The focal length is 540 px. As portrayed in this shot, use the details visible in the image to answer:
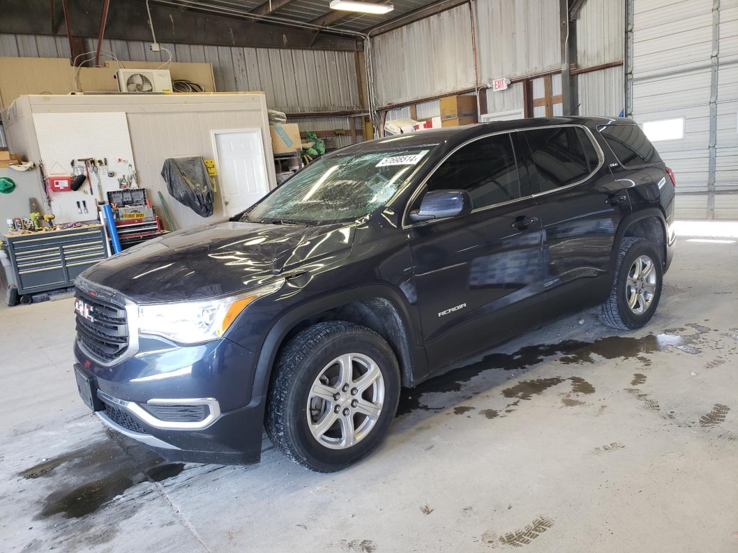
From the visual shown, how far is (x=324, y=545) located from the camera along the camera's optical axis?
2061 mm

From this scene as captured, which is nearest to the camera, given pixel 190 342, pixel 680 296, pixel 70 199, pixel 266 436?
pixel 190 342

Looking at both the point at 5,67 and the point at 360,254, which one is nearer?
the point at 360,254

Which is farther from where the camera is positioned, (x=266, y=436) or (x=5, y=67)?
(x=5, y=67)

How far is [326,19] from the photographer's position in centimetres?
1315

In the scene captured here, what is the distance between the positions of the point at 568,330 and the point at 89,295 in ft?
10.9

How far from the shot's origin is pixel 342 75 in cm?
1497

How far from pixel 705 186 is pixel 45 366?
33.3ft

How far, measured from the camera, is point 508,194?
3113mm

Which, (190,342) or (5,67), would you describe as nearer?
(190,342)

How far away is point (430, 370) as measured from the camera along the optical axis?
9.13ft

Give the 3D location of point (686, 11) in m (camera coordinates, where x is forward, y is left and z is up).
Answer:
(9.12, -5.36, 4.48)

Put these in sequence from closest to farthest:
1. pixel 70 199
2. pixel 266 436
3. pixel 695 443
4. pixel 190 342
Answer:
pixel 190 342
pixel 695 443
pixel 266 436
pixel 70 199

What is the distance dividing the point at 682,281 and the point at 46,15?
11.7 m

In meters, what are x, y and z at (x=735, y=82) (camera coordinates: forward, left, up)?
(8.71, -5.92, 3.13)

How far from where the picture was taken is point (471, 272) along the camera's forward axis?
113 inches

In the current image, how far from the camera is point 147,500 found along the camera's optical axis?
2.47m

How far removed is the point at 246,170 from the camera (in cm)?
1055

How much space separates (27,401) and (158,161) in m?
6.52

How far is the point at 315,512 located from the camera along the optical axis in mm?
2260

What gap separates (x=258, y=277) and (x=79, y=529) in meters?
1.33

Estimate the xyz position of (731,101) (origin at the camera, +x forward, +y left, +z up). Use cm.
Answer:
(880, -591, 285)

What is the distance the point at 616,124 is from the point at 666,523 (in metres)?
2.91
